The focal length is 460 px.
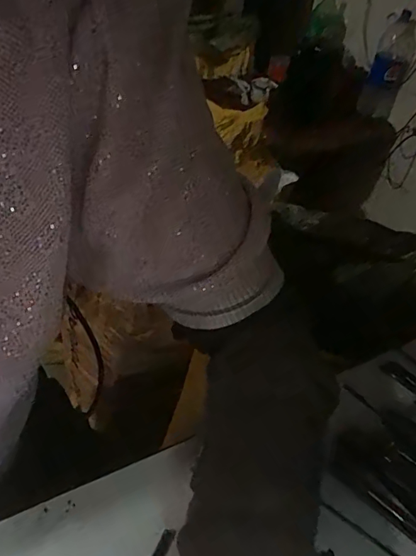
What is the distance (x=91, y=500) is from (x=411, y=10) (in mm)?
1373

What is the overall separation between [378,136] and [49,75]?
55.12 inches

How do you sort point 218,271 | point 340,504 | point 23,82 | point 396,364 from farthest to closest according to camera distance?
point 396,364 → point 340,504 → point 218,271 → point 23,82

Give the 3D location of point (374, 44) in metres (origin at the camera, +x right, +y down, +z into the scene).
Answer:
(0.484, -0.677, 1.332)

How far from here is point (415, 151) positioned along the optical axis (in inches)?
52.98

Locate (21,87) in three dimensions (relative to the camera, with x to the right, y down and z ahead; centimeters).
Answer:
(-6.8, -6.9, 16.8)

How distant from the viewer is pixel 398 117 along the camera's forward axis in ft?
4.52

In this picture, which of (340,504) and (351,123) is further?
(351,123)

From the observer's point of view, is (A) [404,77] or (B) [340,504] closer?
(B) [340,504]

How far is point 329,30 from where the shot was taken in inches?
53.42

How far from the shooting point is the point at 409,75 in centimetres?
131.0

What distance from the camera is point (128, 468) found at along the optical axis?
27.1 cm

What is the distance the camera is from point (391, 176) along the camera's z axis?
149.4 cm

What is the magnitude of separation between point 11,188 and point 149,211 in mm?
59

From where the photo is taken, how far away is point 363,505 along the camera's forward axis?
27.8cm

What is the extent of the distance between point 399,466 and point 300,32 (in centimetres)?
159.2

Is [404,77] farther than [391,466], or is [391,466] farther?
[404,77]

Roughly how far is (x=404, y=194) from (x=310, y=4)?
69.8 centimetres

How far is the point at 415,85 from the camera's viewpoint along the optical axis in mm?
1298

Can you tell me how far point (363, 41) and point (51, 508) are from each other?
147.6cm

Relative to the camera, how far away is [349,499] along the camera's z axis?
0.28 metres

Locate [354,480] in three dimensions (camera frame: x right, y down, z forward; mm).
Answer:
(91, 126, 288)

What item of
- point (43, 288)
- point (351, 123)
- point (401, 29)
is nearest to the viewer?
point (43, 288)
